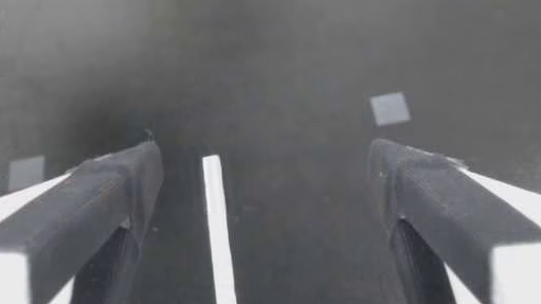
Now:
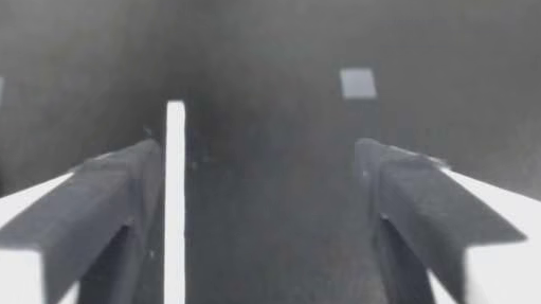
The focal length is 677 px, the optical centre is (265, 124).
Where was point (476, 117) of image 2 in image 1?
[518, 127]
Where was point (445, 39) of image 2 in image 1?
[475, 50]
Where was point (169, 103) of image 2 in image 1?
[204, 159]
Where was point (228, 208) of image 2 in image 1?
[274, 257]
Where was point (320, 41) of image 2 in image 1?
[346, 72]
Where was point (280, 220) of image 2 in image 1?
[327, 264]
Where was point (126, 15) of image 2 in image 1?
[152, 75]
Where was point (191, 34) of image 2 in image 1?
[216, 84]
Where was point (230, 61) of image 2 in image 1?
[258, 107]
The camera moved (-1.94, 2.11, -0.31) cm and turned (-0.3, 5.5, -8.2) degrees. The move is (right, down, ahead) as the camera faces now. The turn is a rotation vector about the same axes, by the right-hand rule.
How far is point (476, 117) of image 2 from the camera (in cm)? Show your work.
Same point in image 1: (518, 127)
Lens distortion: small
Without the rotation = (518, 127) rotated by (0.3, -5.5, 8.2) degrees = (444, 154)
Shift in y = 154 - 117 = 37 px
Pixels from centre = 154 - 124 = 30 px
Depth = (focal length · move down - pixels from centre · move ahead) / shift = (677 · 2.11 - 30 · (-0.31)) / 37 = (1428.47 - (-9.3)) / 37 = 1437.77 / 37 = 38.9 cm
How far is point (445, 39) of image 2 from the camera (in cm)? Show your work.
Same point in image 1: (475, 50)
Lens distortion: small
Without the rotation = (475, 50) rotated by (0.3, -5.5, 8.2) degrees = (414, 74)
Shift in y = 74 - 39 = 35 px
Pixels from centre = 74 - 124 = -50 px
Depth = (focal length · move down - pixels from centre · move ahead) / shift = (677 · 2.11 - (-50) · (-0.31)) / 35 = (1428.47 - 15.5) / 35 = 1412.97 / 35 = 40.4 cm
